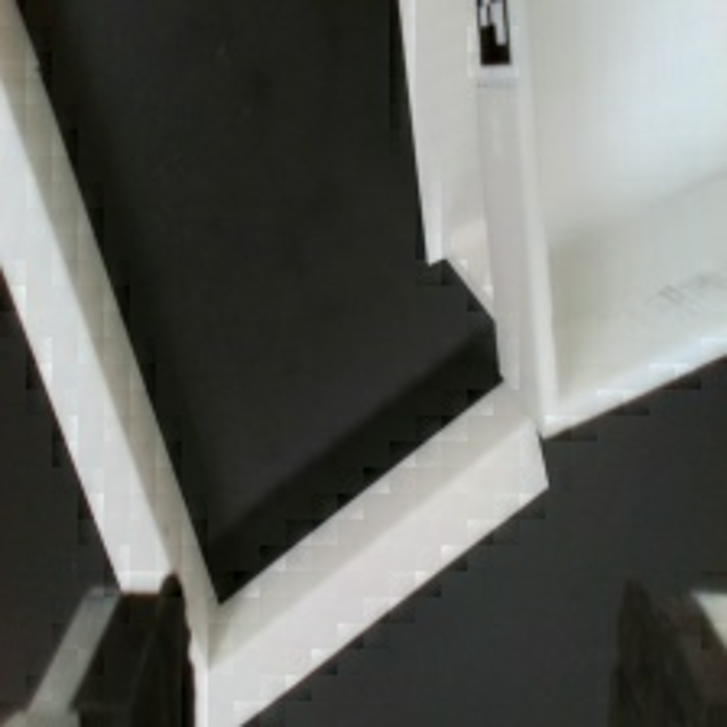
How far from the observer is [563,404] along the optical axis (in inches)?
4.66

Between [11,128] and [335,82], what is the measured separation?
0.387 ft

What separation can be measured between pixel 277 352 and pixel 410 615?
0.10 m

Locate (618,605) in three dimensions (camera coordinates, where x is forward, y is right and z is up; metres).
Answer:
(0.271, 0.131, -0.073)

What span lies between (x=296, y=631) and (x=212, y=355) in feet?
0.25

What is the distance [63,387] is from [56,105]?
0.06m

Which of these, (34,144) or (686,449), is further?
(686,449)

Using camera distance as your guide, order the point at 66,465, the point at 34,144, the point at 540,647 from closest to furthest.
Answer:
1. the point at 34,144
2. the point at 66,465
3. the point at 540,647

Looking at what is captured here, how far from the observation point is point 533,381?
0.12 meters

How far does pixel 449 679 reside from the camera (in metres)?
0.27

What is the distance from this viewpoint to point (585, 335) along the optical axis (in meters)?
0.13

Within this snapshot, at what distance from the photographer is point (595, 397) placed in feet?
0.39

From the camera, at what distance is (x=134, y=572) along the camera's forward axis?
0.686ft

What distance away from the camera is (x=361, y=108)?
217 mm

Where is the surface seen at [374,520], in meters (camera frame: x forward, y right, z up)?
(0.229, 0.003, -0.041)

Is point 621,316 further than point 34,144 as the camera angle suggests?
No

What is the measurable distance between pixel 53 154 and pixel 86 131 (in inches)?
0.53

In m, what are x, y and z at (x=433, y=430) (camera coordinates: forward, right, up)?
(0.243, 0.031, -0.019)

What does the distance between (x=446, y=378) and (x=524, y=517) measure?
60mm

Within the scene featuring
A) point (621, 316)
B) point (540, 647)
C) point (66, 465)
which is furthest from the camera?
point (540, 647)

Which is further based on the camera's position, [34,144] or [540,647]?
[540,647]

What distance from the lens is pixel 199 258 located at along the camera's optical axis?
219 millimetres

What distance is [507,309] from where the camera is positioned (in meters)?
0.13
